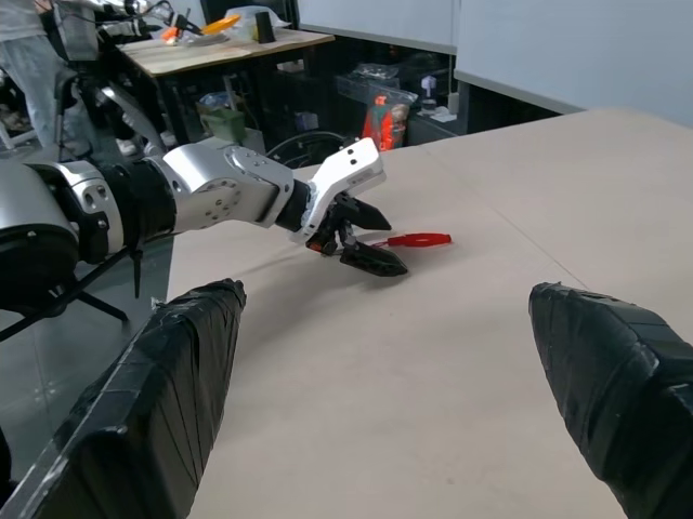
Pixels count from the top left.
**Question:** In the actual world, the surface at 369,142 is how far from the surface at 304,252?
**Answer:** 14.0 centimetres

**Question:** What's the depth of the surface at 369,142 in this frame?
**Answer:** 39.4 centimetres

**Question:** The surface at 304,252 and the surface at 282,355: which one is nearer to the camera?
**Answer:** The surface at 282,355

**Question:** Distance between the surface at 208,410 and the surface at 485,273 please
**Answer:** 36.6 centimetres

**Question:** Compute the depth of the surface at 192,466 in camera coordinates.
**Answer:** 7.1 centimetres

**Question:** What distance is there between the surface at 282,355 and the surface at 192,466?
**Answer:** 28.4 centimetres

